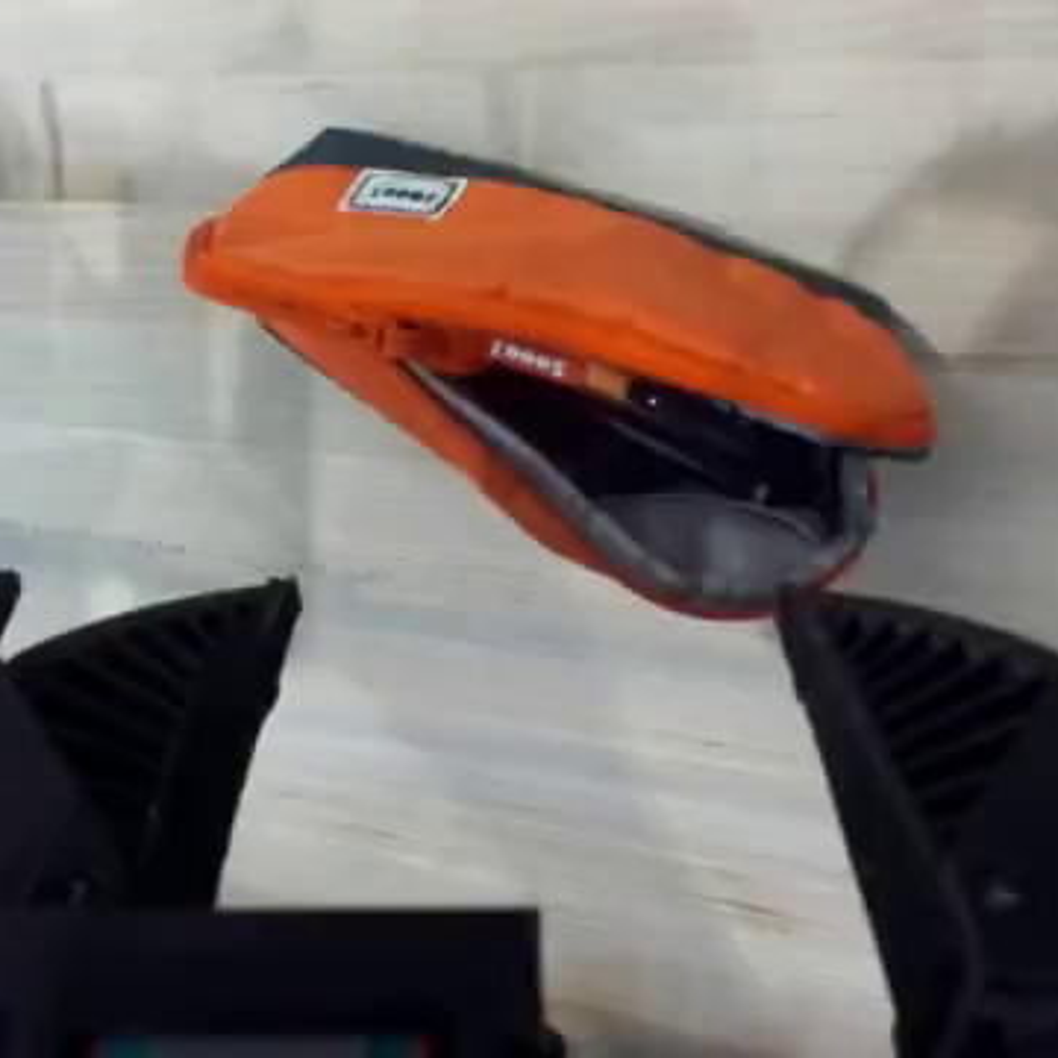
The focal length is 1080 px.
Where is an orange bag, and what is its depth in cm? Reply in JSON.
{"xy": [551, 324], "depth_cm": 27.5}
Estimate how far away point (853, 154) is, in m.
0.33
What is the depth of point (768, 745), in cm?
37.9
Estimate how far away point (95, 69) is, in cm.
41.2
